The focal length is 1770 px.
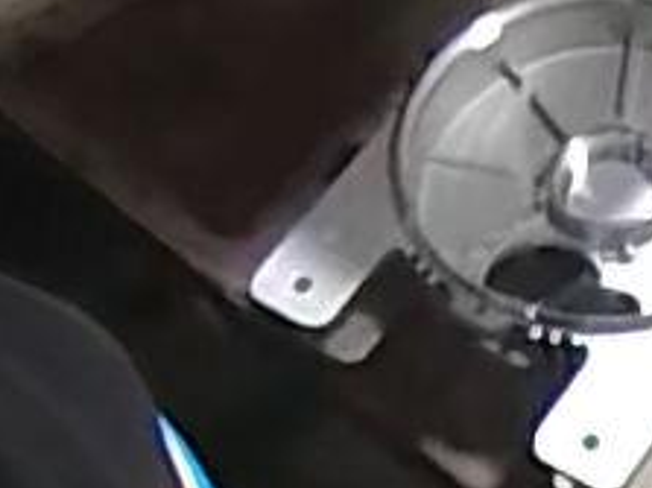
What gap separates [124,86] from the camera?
0.925 m

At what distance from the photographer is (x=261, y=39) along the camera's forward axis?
3.013 ft

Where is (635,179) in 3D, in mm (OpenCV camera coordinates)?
(136, -28, 774)

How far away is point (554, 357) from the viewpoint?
0.693 m

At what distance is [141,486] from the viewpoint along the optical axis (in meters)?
0.309

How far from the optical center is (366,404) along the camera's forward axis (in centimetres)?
79.5

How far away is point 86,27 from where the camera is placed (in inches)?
36.82

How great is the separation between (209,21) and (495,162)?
0.202 meters

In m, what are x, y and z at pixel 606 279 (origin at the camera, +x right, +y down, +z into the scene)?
(0.119, 0.015, 0.749)

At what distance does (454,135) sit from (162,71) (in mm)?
186

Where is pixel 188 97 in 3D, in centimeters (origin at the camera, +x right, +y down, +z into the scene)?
(-6.8, -7.4, 91.3)

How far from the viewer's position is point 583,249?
754 mm

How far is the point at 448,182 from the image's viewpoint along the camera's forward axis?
805 mm

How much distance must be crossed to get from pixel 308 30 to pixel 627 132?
0.683ft

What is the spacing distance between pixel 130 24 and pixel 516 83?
226 mm

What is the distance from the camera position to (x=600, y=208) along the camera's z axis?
0.770 m
